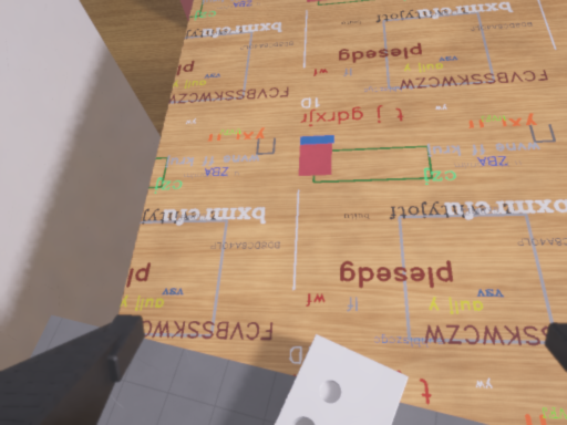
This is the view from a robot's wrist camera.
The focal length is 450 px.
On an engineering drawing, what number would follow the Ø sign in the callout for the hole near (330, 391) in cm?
1.6
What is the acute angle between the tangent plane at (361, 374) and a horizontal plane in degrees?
0
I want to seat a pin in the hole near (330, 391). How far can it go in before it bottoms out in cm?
0.7
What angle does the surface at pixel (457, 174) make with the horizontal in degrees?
0
